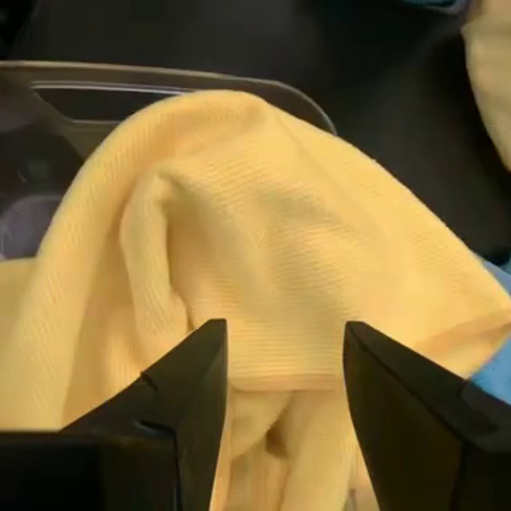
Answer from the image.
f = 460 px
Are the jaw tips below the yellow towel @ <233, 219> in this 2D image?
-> Yes
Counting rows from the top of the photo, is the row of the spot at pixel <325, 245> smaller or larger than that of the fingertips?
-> Smaller
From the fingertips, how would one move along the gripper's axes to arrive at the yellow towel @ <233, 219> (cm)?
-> Left 1.5 cm, then up 1.3 cm, then forward 5.6 cm
